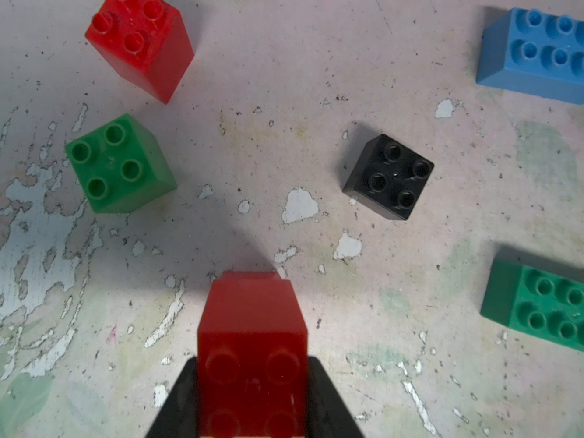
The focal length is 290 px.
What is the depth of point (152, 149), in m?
0.146
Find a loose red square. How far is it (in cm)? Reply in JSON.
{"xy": [139, 36], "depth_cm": 12.8}
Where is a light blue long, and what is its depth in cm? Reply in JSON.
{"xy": [555, 54], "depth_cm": 15.2}
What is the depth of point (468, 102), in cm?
17.1
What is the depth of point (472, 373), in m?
0.167
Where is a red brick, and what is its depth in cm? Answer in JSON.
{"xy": [253, 345], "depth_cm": 8.4}
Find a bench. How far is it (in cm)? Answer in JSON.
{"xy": [251, 118], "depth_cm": 16.9}
